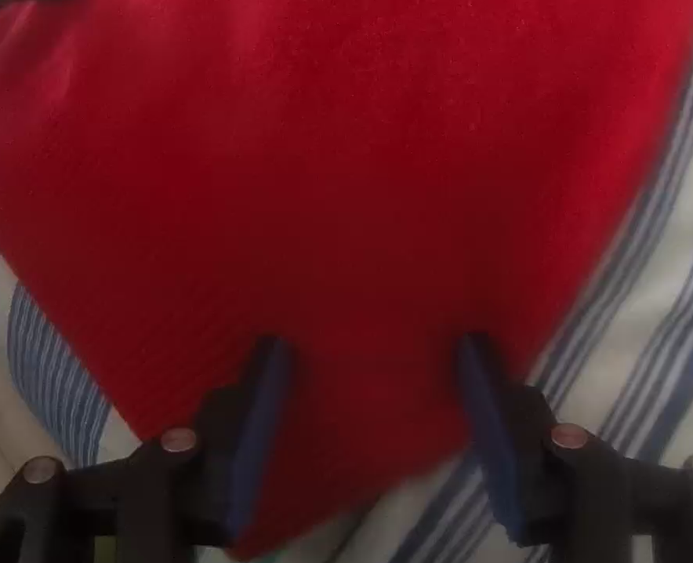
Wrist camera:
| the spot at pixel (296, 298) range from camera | 11.2 cm. |
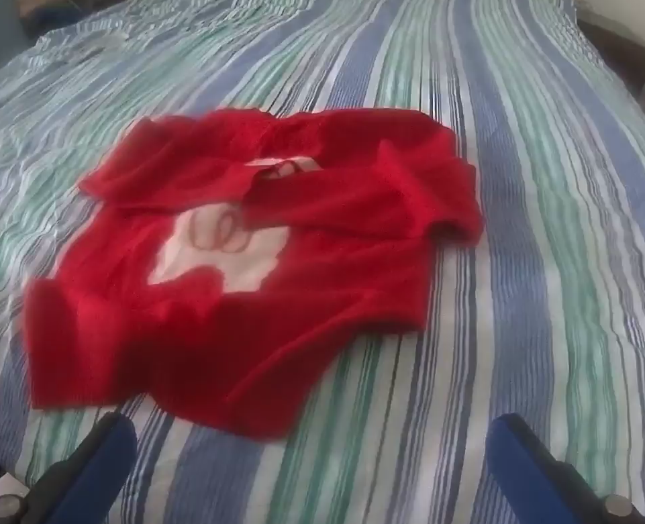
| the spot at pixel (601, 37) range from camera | 113.5 cm. |
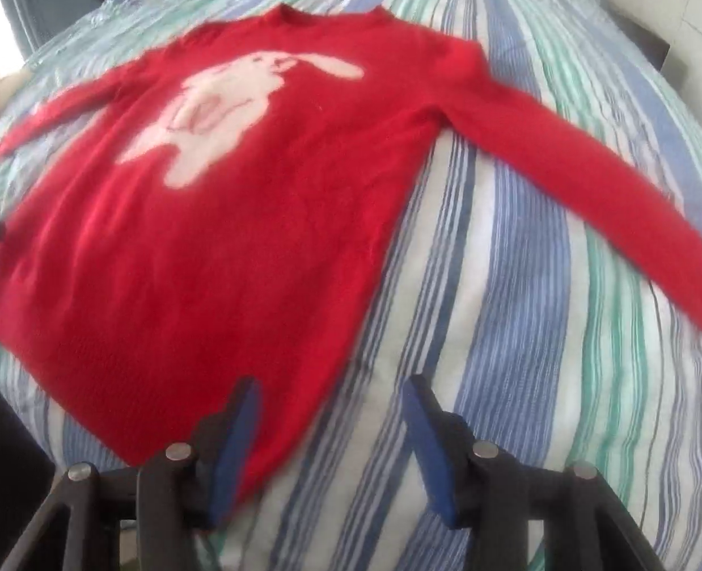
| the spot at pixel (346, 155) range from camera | 20.9 cm. |
